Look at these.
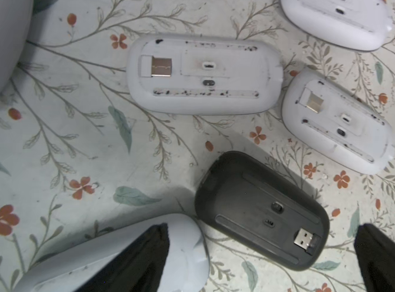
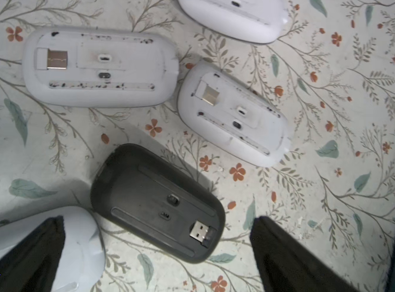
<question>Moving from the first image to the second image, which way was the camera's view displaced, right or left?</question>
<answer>right</answer>
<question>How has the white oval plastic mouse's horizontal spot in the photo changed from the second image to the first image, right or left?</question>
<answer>right</answer>
